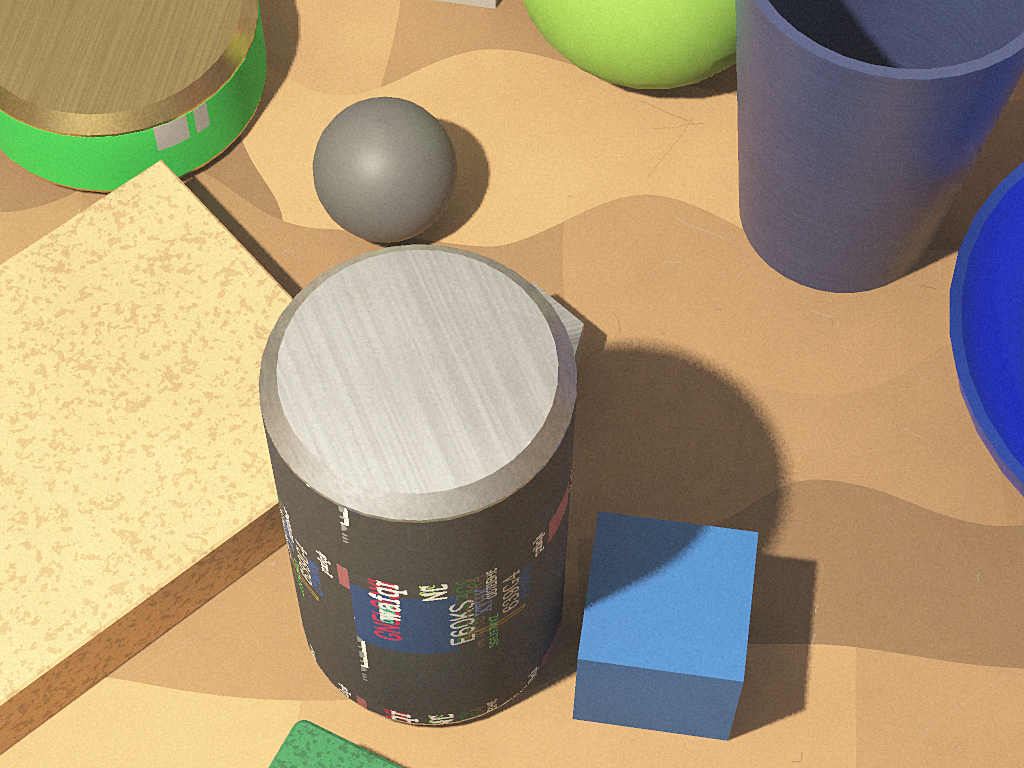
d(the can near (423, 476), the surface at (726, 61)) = 217mm.
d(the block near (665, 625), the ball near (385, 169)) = 149mm.
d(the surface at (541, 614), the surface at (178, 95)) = 184mm.
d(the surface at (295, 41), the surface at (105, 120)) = 79mm.
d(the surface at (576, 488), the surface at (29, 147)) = 180mm.
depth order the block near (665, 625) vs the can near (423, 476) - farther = The block.
